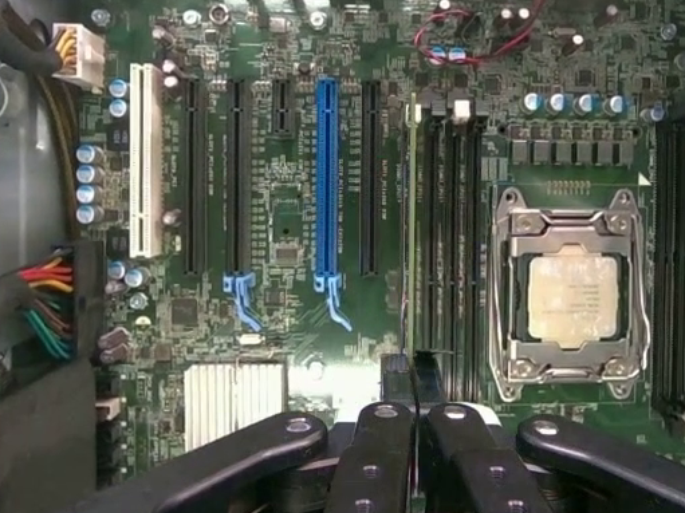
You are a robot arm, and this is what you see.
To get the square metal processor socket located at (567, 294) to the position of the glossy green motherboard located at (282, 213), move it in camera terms 5.3 in to the left, 1.5 in up and 0.0 in back.
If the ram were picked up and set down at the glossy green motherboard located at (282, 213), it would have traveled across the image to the left.
